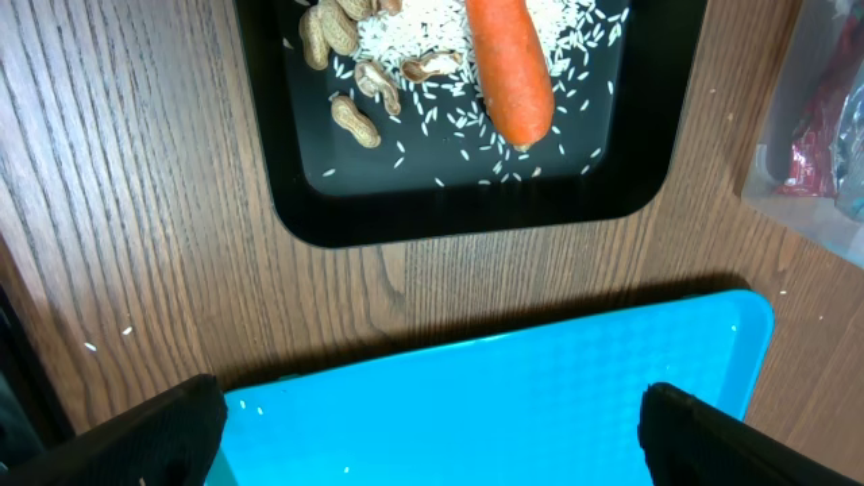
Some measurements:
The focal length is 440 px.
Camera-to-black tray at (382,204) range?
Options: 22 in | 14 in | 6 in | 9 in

9 in

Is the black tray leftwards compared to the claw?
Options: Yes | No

Yes

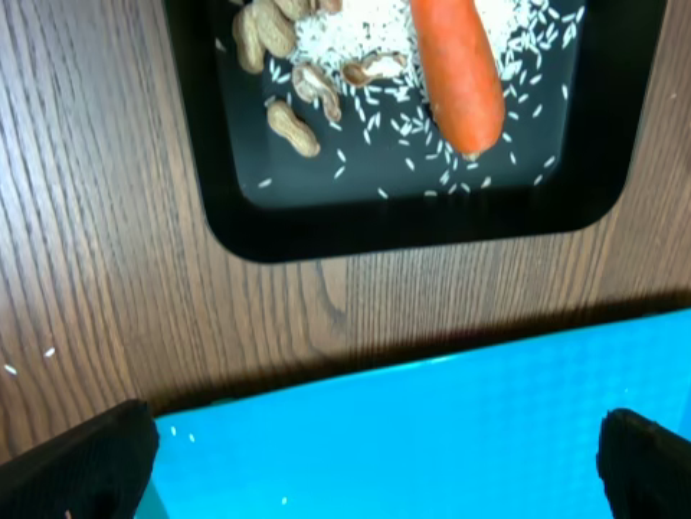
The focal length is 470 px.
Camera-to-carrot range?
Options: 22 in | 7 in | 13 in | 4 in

7 in

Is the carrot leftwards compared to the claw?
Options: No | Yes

No

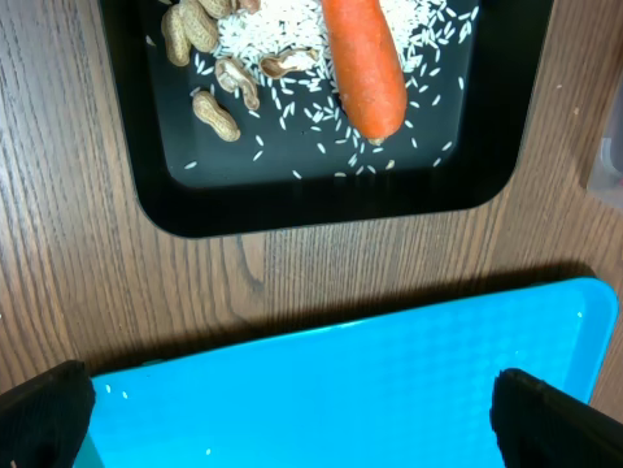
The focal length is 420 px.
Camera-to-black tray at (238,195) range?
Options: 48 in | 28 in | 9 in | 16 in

9 in

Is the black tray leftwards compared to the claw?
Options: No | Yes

Yes

